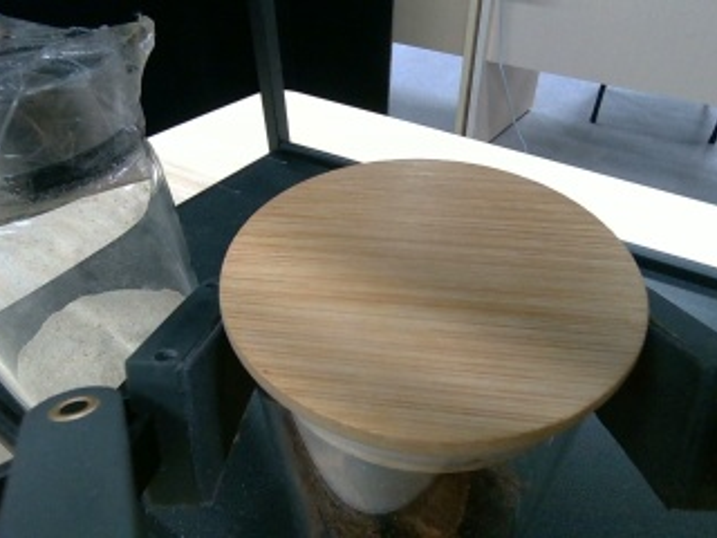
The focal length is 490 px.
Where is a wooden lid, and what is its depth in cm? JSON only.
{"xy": [435, 292], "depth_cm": 7.4}
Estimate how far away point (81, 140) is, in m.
0.096
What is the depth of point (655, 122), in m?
1.923
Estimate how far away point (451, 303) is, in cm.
7.2
